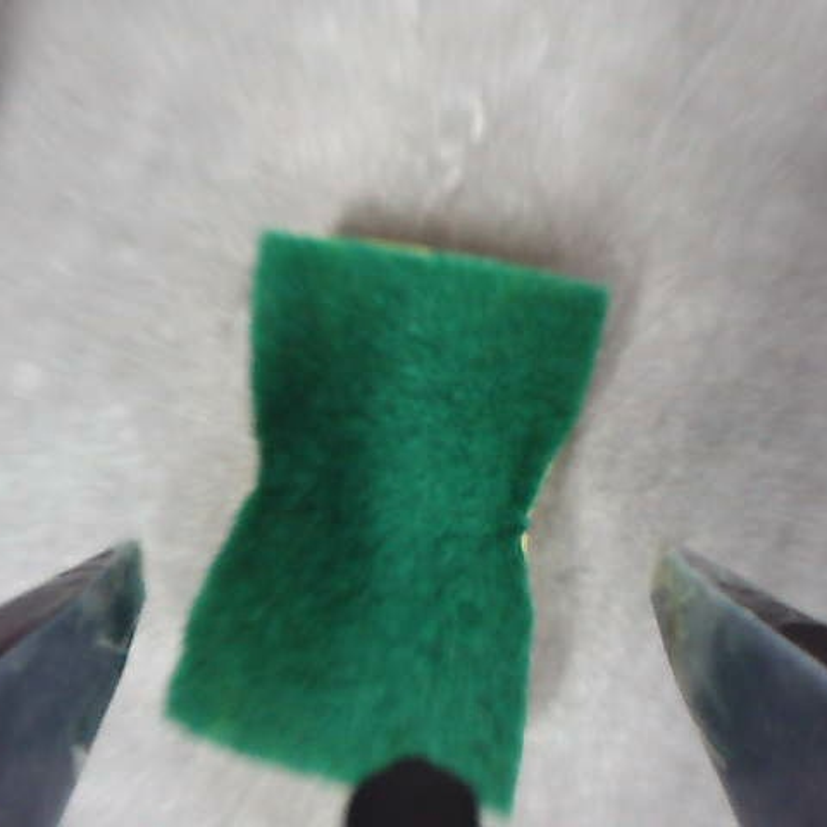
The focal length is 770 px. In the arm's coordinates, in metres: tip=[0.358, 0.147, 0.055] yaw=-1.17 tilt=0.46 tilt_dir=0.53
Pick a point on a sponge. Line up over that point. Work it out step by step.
Sponge: at (357, 641)
Where the gripper would land: (401, 555)
Offset right in the image ≈ -0.008 m
Offset up in the image ≈ -0.015 m
Image right, in the arm's axes = (cos(yaw), sin(yaw)) = (cos(-1.17), sin(-1.17)) = (0.390, -0.921)
Image up, in the arm's axes = (-sin(yaw), cos(yaw)) = (0.921, 0.390)
Move = offset right × image right + offset up × image up = -0.008 × (0.390, -0.921) + (-0.015) × (0.921, 0.390) = (-0.017, 0.002) m
New position = tip + move = (0.358, 0.147) + (-0.017, 0.002) = (0.341, 0.149) m
Length of the move = √((-0.017)² + 0.002²) = 0.017 m
Lined up already (within 0.02 m)? 0.017 < 0.02, so yes
